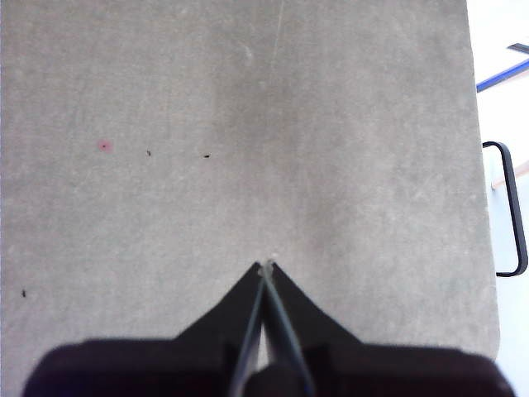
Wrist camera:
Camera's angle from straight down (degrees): 24 deg
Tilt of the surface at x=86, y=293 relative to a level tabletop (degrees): 0 deg
